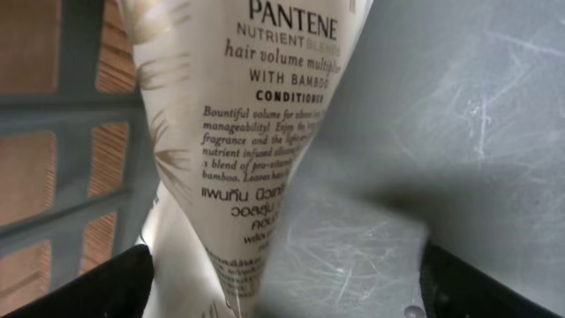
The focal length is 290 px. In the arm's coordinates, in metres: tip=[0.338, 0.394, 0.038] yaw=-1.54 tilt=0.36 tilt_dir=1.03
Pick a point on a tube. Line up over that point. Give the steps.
Tube: at (242, 60)
Where the gripper would land: (294, 236)
Error right in the image ≈ 0.003 m
Error up in the image ≈ 0.061 m
Image right, in the arm's axes = (cos(yaw), sin(yaw)) = (cos(-1.54), sin(-1.54)) = (0.031, -1.000)
Image up, in the arm's axes = (-sin(yaw), cos(yaw)) = (1.000, 0.031)
Move = error right × image right + error up × image up = 0.003 × (0.031, -1.000) + 0.061 × (1.000, 0.031) = (0.061, -0.001) m
New position = tip + move = (0.338, 0.394) + (0.061, -0.001) = (0.399, 0.393) m
Distance to move = √(0.061² + (-0.001)²) = 0.061 m
Already lined up (within 0.02 m)? 0.061 ≥ 0.02, so no
